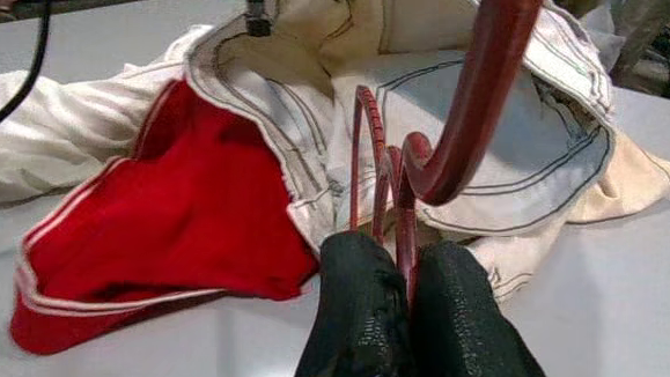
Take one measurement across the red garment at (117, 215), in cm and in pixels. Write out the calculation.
Actual span ≈ 15.3 cm
Edges: (26, 237), (282, 178)
Span in pixels = √((282 - 26)² + (237 - 178)²) = 263 px
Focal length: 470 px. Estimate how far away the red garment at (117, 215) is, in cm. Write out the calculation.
Distance = focal length · actual span / span in pixels = 470 · 15.3 / 263 = 27.3 cm
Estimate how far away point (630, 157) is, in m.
0.425
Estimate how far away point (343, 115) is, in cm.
32.1
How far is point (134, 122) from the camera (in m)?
0.378
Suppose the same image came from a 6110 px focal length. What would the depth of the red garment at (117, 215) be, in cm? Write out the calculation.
Distance = focal length · actual span / span in pixels = 6110 · 15.3 / 263 = 355.4 cm
